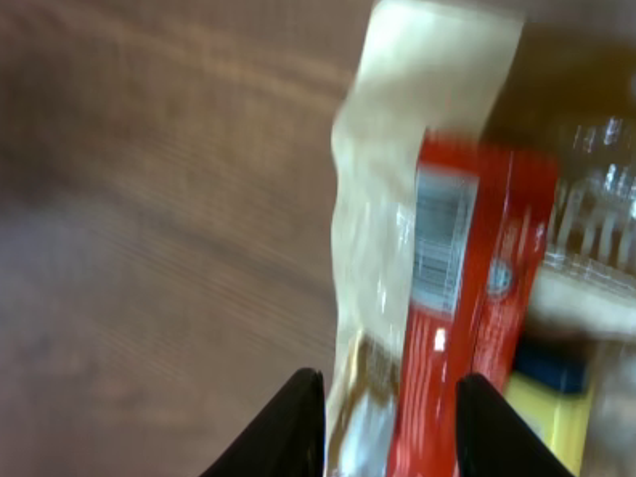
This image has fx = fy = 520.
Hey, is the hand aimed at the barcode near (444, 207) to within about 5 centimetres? yep
